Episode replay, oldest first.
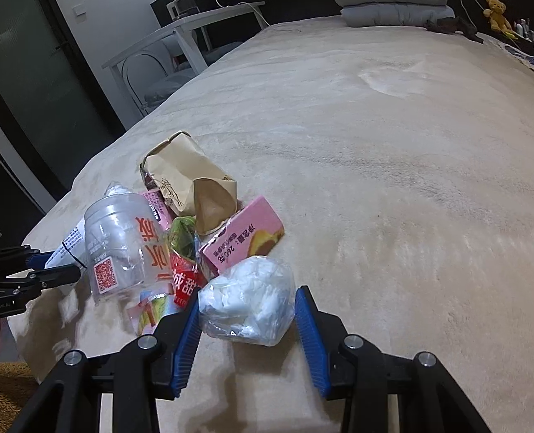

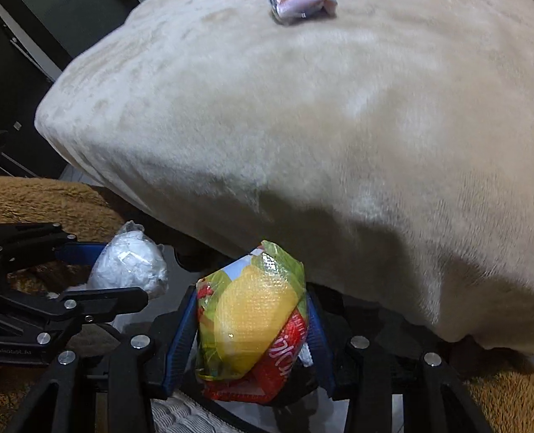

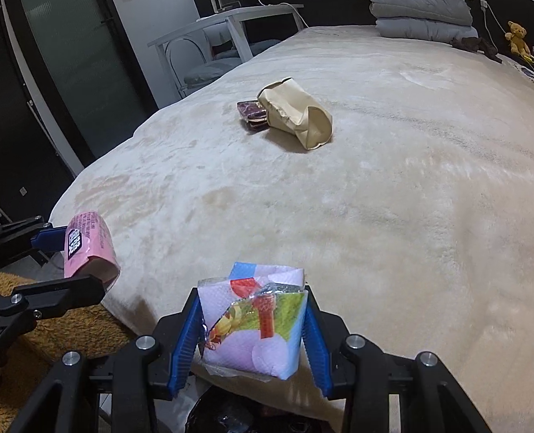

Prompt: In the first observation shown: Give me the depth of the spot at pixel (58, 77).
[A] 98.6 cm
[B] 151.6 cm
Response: A

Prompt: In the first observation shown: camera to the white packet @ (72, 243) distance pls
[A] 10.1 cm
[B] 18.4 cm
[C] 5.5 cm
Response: B

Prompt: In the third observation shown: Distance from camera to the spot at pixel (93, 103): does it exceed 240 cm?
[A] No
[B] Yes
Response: A

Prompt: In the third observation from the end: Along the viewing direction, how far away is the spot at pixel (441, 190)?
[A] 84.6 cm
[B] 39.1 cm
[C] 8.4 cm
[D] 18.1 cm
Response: D

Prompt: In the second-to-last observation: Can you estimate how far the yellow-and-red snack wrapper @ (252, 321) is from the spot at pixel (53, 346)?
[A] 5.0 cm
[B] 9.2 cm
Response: B

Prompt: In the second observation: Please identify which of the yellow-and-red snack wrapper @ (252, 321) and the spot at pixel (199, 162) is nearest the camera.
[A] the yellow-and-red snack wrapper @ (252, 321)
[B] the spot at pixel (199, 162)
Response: A

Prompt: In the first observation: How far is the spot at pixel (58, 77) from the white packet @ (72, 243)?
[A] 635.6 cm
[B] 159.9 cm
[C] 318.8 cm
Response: B

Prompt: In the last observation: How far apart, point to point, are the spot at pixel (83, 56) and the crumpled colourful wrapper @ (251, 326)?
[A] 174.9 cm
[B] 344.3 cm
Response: A

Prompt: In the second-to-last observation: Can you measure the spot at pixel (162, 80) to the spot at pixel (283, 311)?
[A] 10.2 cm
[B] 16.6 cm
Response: B

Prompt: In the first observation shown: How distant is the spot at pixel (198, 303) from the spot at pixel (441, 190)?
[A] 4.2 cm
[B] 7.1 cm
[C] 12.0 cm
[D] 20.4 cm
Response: D

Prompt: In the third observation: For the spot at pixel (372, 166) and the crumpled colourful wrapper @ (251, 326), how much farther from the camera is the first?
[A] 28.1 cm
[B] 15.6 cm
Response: B

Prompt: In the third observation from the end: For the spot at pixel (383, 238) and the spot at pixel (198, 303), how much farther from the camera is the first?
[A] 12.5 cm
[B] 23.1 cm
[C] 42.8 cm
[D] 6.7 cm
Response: D

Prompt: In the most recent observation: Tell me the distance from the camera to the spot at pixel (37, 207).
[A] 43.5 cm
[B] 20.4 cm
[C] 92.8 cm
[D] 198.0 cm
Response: C

